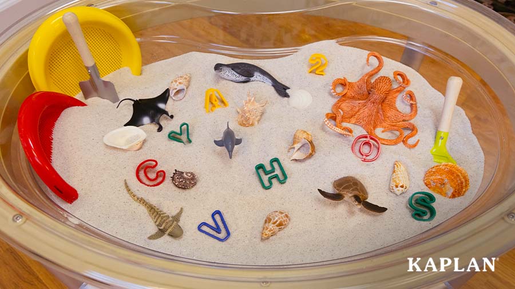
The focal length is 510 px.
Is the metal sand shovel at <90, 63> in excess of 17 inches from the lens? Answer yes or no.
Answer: Yes
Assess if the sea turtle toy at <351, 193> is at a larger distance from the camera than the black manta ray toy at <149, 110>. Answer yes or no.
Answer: No
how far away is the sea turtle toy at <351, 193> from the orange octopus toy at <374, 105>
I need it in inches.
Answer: 8.6 inches
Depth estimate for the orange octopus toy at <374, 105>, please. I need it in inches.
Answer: 39.5 inches
